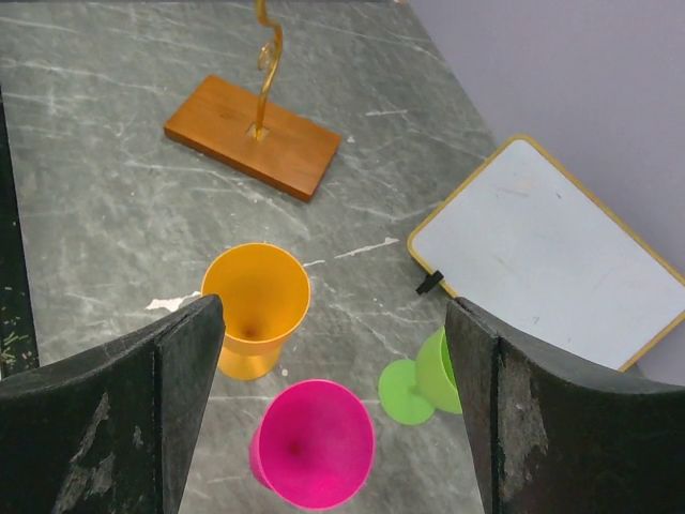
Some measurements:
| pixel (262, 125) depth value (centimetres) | 58 |
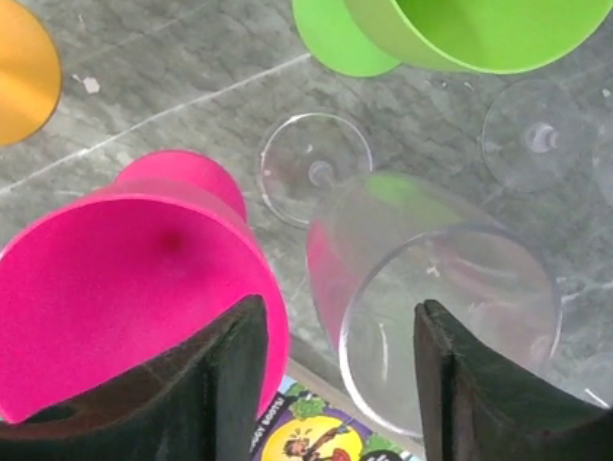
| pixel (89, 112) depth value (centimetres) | 30 |
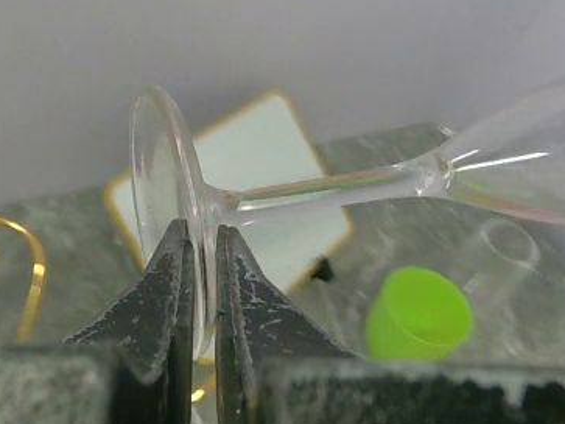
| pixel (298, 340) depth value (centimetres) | 9 |
